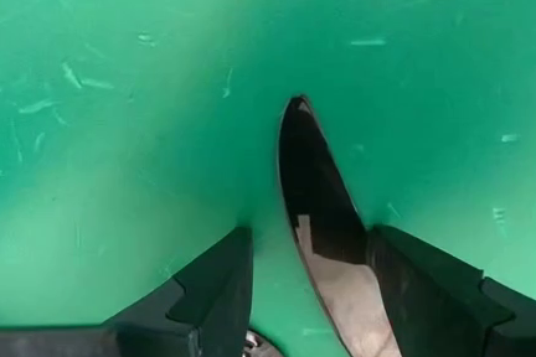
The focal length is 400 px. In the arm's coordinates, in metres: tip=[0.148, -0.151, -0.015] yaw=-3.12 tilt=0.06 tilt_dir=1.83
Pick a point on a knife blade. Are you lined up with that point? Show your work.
Knife blade: pixel (324, 222)
Where the gripper would land: (314, 246)
Offset right in the picture ≈ 0.002 m
Offset up in the picture ≈ 0.010 m
Picture right, in the arm's axes = (cos(yaw), sin(yaw)) = (cos(-3.12), sin(-3.12)) = (-1.000, -0.022)
Picture up, in the arm's axes = (-sin(yaw), cos(yaw)) = (0.022, -1.000)
Move = offset right · picture right + offset up · picture up = 0.002 · (-1.000, -0.022) + 0.010 · (0.022, -1.000) = (-0.002, -0.010) m
Target = tip + move = (0.148, -0.151) + (-0.002, -0.010) = (0.146, -0.161) m
Length of the move = √((-0.002)² + (-0.010)²) = 0.010 m
Lined up (within 0.02 m)? 0.010 < 0.02, so yes
